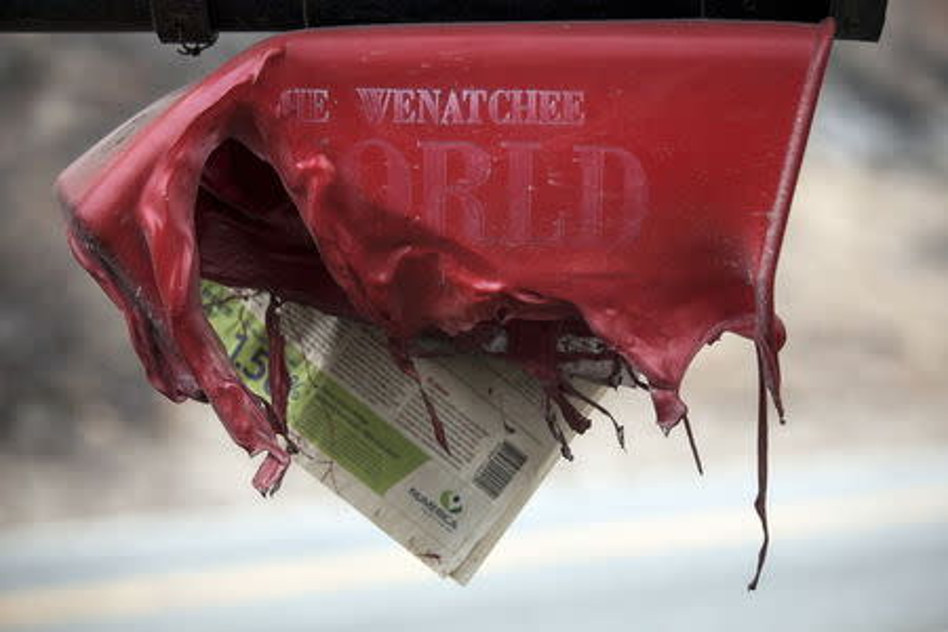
The picture puts the folded newspaper at column 397, row 428 at a depth of 1.28 m.
The depth of the melted red plastic newspaper holder at column 464, row 199 is 1.13 m.
From the viewpoint of this photo, the surface at column 483, row 462 is 1.28 m away.
Straight-line distance, the melted red plastic newspaper holder at column 464, row 199 to the folded newspaper at column 397, row 428: 0.21 m.
The surface at column 413, row 411 lies at roughly 1.28 m from the camera.
